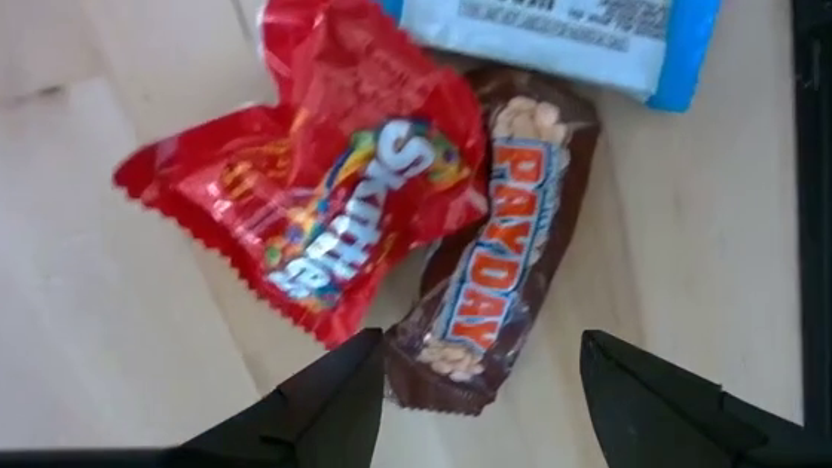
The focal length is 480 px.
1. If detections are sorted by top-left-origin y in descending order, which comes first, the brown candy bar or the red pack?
The brown candy bar
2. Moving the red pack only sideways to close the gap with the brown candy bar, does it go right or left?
Right
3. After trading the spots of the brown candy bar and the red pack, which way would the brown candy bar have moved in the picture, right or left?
Left
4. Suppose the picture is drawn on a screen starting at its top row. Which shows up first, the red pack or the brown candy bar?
The red pack
